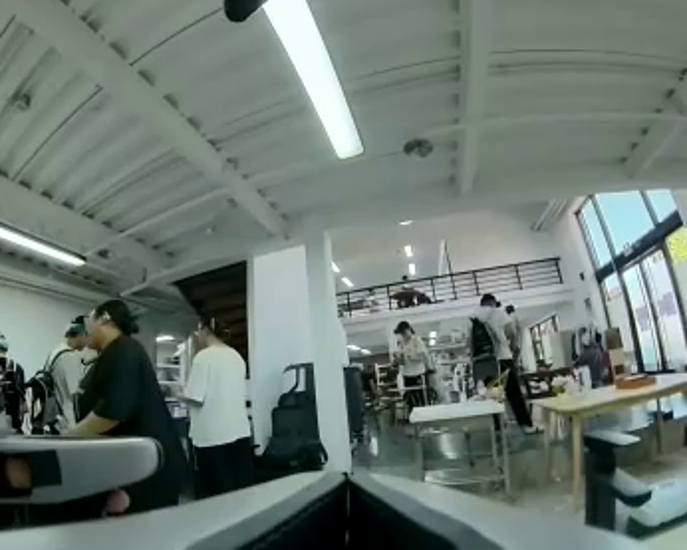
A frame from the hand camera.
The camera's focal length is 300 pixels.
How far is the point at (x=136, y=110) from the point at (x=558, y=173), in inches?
136.7 inches
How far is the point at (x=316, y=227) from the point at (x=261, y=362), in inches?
58.6 inches
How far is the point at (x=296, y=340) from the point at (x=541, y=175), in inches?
120.1 inches
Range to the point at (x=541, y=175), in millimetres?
2585 millimetres
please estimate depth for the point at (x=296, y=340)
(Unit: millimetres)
3221 millimetres
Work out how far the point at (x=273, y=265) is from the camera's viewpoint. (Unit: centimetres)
341.6 centimetres
